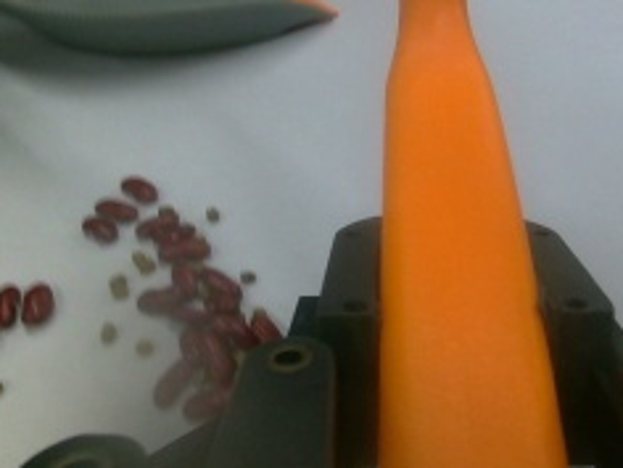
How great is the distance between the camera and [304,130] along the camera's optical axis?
0.250 metres

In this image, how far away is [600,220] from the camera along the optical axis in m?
0.202

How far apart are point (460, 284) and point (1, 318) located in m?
0.167

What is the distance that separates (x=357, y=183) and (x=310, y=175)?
0.77 inches

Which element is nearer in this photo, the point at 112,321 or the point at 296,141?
the point at 112,321

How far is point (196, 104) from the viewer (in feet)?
0.885

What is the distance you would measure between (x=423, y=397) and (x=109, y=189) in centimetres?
19.3

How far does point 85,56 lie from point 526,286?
0.284 meters

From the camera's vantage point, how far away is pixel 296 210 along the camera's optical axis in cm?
21.9

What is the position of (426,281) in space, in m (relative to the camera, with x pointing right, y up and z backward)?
(0.016, -0.006, -0.077)

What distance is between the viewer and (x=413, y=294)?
0.077 m

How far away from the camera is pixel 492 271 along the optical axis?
76 millimetres

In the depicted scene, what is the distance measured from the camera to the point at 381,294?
8.3 centimetres

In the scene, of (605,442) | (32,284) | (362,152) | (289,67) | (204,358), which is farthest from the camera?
(289,67)

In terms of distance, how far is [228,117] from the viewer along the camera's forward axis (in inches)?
10.28

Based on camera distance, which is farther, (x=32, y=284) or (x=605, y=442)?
(x=32, y=284)

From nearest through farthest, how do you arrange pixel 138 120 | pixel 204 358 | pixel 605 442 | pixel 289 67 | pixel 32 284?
pixel 605 442
pixel 204 358
pixel 32 284
pixel 138 120
pixel 289 67

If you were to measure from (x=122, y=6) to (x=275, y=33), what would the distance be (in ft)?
0.307

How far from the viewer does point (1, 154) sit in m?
0.255

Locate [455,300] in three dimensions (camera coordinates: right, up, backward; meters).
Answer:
(0.019, -0.009, -0.074)

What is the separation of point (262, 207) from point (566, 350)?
159mm

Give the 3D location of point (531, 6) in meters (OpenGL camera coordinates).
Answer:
(0.126, 0.131, -0.313)

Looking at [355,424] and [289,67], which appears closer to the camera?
[355,424]
